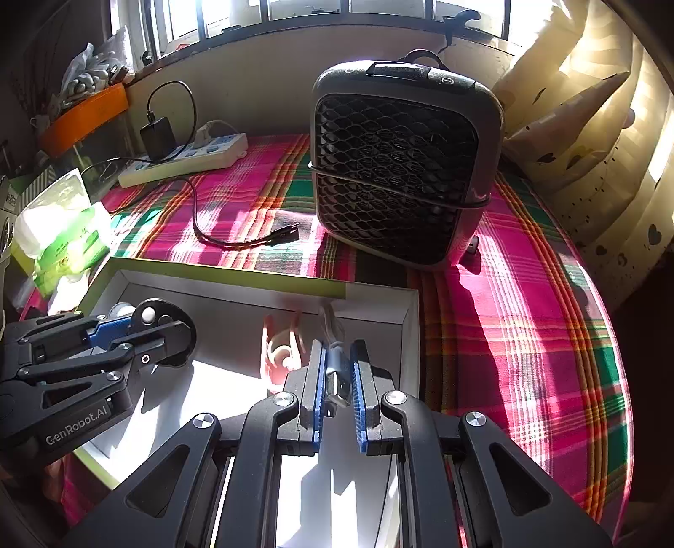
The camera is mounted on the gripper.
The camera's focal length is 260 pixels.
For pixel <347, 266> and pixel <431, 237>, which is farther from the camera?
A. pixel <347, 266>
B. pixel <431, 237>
A
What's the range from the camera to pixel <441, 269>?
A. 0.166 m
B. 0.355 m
A
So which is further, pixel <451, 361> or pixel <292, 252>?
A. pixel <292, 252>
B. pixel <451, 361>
A
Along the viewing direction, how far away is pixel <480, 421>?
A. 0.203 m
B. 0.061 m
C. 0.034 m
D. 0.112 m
B
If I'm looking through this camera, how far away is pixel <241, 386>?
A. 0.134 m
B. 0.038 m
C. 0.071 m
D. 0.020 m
A
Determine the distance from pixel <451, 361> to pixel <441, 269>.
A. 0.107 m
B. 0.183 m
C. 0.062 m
C
